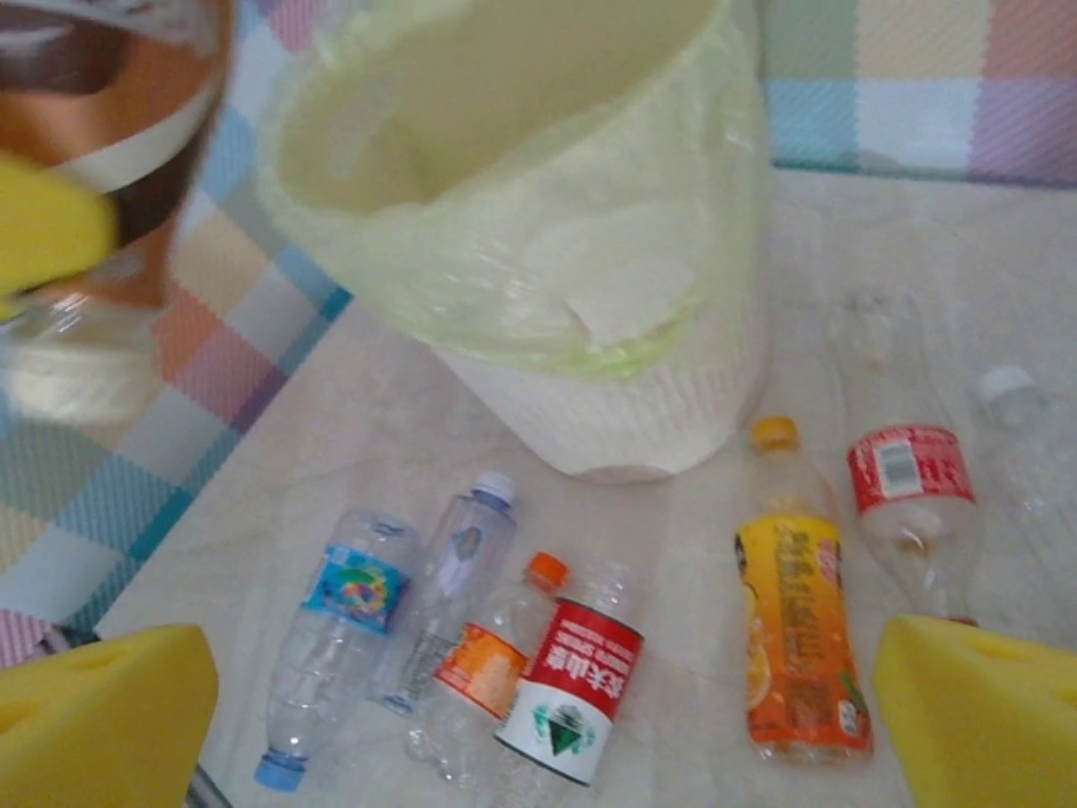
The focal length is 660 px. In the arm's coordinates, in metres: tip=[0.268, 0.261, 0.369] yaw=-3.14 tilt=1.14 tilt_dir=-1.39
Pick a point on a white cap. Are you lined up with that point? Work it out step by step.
White cap: pixel (1000, 379)
Spot straight below the gripper: below the picture
Gap right in the picture ~ 0.191 m
Gap up in the picture ~ 0.233 m
Picture right, in the arm's axes = (cos(yaw), sin(yaw)) = (cos(-3.14), sin(-3.14)) = (-1.000, -0.002)
Picture up, in the arm's axes = (-sin(yaw), cos(yaw)) = (0.002, -1.000)
Move = gap right * picture right + gap up * picture up = 0.191 * (-1.000, -0.002) + 0.233 * (0.002, -1.000) = (-0.191, -0.233) m
Goal = tip + move = (0.268, 0.261) + (-0.191, -0.233) = (0.077, 0.028) m
Distance to move = sqrt((-0.191)**2 + (-0.233)**2) = 0.301 m
Lined up (within 0.02 m)? 0.301 >= 0.02, so no
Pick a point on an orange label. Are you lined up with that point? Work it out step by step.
Orange label: pixel (805, 699)
Spot straight below the gripper: below the picture
Gap right in the picture ~ 0.034 m
Gap up in the picture ~ 0.055 m
Picture right, in the arm's axes = (cos(yaw), sin(yaw)) = (cos(-3.14), sin(-3.14)) = (-1.000, -0.002)
Picture up, in the arm's axes = (-sin(yaw), cos(yaw)) = (0.002, -1.000)
Move = gap right * picture right + gap up * picture up = 0.034 * (-1.000, -0.002) + 0.055 * (0.002, -1.000) = (-0.034, -0.055) m
Goal = tip + move = (0.268, 0.261) + (-0.034, -0.055) = (0.234, 0.206) m
Distance to move = sqrt((-0.034)**2 + (-0.055)**2) = 0.065 m
Lined up (within 0.02 m)? 0.065 >= 0.02, so no
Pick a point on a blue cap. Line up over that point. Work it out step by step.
Blue cap: pixel (278, 773)
Spot straight below the gripper: below the picture
Gap right in the picture ~ -0.311 m
Gap up in the picture ~ 0.042 m
Picture right, in the arm's axes = (cos(yaw), sin(yaw)) = (cos(-3.14), sin(-3.14)) = (-1.000, -0.002)
Picture up, in the arm's axes = (-sin(yaw), cos(yaw)) = (0.002, -1.000)
Move = gap right * picture right + gap up * picture up = -0.311 * (-1.000, -0.002) + 0.042 * (0.002, -1.000) = (0.311, -0.041) m
Goal = tip + move = (0.268, 0.261) + (0.311, -0.041) = (0.579, 0.220) m
Distance to move = sqrt(0.311**2 + (-0.041)**2) = 0.314 m
Already lined up (within 0.02 m)? 0.314 >= 0.02, so no
